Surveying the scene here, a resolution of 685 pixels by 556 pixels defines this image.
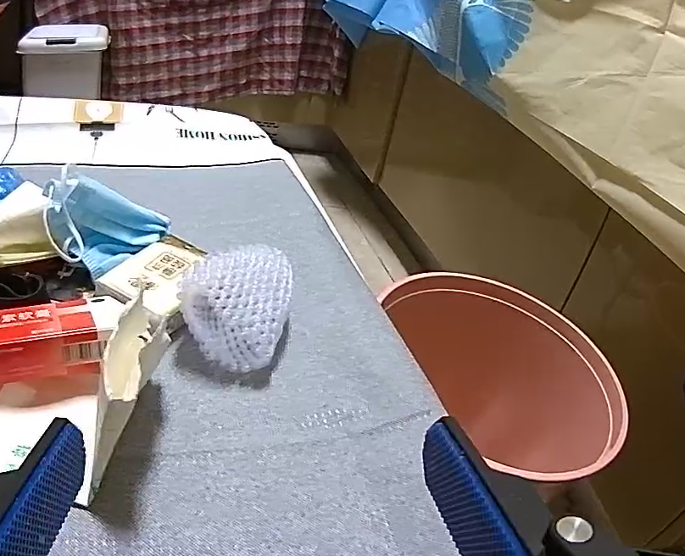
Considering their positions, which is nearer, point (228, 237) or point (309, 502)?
point (309, 502)

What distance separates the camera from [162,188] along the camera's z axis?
18.07 inches

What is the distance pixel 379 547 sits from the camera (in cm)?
21.7

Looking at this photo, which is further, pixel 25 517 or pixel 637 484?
pixel 637 484

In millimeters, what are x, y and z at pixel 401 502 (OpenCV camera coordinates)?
(32, 109, 239)

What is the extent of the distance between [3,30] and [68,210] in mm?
1035

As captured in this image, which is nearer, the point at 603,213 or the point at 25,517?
the point at 25,517

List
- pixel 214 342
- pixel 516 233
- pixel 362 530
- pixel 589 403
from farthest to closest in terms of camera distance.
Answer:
1. pixel 516 233
2. pixel 589 403
3. pixel 214 342
4. pixel 362 530

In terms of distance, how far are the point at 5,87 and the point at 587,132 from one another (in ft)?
4.111

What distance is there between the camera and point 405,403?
0.290 metres

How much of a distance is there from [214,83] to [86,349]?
1.166 m

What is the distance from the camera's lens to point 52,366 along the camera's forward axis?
0.227m

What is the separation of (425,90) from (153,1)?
27.23 inches

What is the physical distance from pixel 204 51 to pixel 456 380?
1036 millimetres

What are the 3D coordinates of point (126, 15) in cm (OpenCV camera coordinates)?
(-49.9, -64.5, 107.3)

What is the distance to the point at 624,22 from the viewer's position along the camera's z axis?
18.00 inches

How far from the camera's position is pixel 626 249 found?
529mm

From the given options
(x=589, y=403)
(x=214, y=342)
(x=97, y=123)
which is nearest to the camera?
(x=214, y=342)

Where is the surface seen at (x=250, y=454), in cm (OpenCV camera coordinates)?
(-4.4, 8.7, 24.5)

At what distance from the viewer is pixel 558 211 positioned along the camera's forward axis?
0.639 meters

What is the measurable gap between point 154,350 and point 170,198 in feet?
0.849

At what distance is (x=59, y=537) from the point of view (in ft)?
0.581

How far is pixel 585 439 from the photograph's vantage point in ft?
1.422
